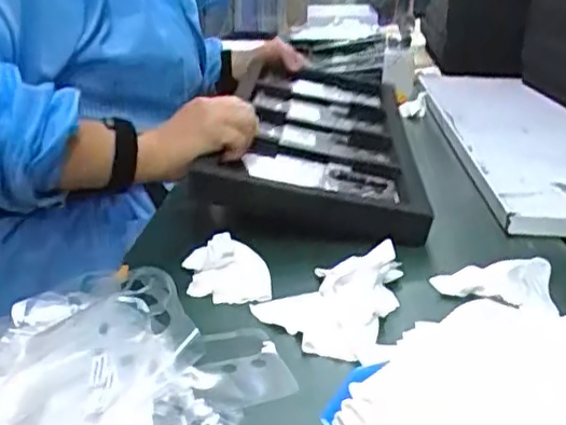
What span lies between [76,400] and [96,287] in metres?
0.09

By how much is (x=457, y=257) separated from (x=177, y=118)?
11.21 inches

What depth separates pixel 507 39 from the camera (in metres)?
1.29

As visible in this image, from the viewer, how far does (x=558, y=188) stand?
0.71 meters

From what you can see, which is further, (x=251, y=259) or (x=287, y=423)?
(x=251, y=259)

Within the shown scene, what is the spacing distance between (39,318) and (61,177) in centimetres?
24.2

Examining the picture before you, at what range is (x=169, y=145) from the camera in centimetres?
66.7

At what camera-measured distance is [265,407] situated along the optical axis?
0.41m

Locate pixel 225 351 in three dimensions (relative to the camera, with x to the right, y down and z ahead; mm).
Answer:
(-38, 92, 450)

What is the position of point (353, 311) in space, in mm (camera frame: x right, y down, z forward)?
(51, 72, 496)

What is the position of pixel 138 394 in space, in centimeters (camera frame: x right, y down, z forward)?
(-8.1, 10.2, 37.6)

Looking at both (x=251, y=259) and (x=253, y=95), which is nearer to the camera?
(x=251, y=259)

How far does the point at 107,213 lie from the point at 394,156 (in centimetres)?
33.6

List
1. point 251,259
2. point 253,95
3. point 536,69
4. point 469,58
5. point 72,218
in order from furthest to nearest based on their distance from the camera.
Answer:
point 469,58 → point 536,69 → point 253,95 → point 72,218 → point 251,259

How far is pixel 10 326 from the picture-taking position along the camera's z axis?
43.5 cm

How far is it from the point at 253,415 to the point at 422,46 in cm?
149.8

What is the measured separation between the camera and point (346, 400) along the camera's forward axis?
12.39 inches

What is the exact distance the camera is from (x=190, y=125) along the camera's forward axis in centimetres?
62.5

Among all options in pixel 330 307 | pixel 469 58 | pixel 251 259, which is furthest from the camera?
pixel 469 58

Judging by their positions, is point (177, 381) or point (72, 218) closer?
point (177, 381)

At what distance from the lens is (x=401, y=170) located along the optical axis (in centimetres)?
70.4

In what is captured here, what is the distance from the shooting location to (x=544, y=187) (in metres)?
0.72

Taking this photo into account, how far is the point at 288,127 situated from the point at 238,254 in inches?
10.27
